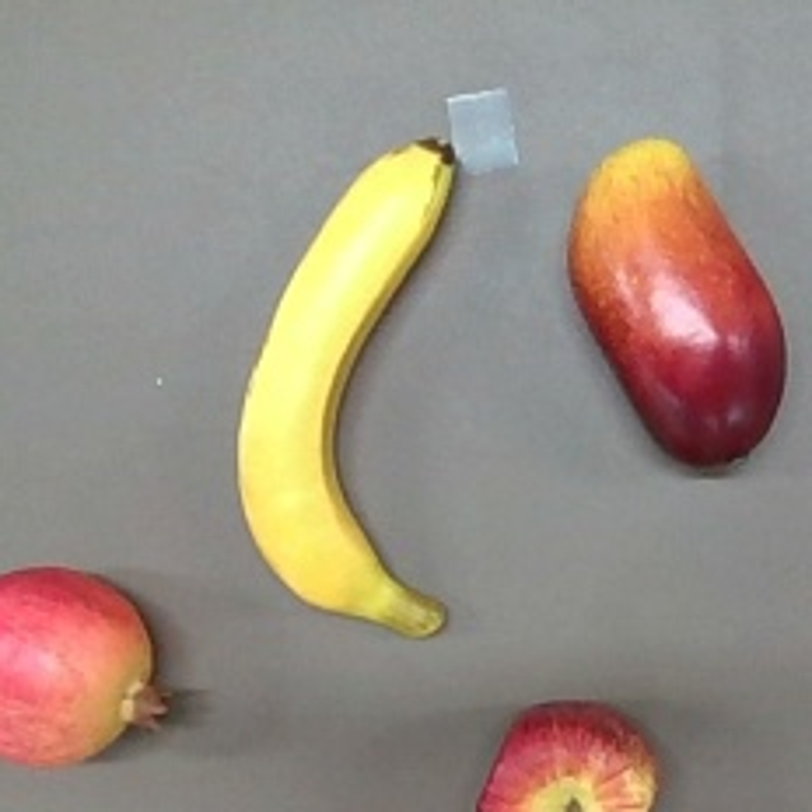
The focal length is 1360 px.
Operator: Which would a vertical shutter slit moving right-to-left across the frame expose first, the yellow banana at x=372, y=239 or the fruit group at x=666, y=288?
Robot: The fruit group.
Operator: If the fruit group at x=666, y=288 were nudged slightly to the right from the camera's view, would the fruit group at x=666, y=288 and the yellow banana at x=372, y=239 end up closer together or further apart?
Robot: Further apart.
